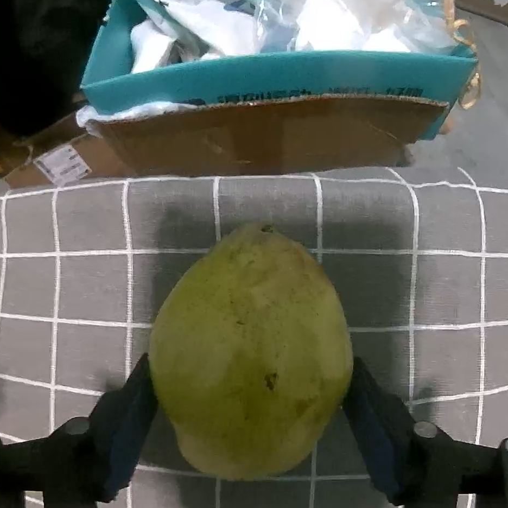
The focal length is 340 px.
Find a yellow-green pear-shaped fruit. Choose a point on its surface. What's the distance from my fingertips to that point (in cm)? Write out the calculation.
Where the fingertips would meet: at (250, 370), depth ≈ 12.9 cm
Yellow-green pear-shaped fruit: at (251, 351), depth ≈ 7.6 cm
Ahead = object depth - fingertip depth = 7.6 - 12.9 = -5.3 cm
Right of the fingertips ≈ 0.0 cm
Down from the fingertips ≈ -2.0 cm
Distance = √(ahead² + right² + down²) = √((-5.3)² + 0.0² + (-2.0)²) = 5.7 cm
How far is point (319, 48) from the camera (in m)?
0.230
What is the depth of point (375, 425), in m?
0.079
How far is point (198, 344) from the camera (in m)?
0.080
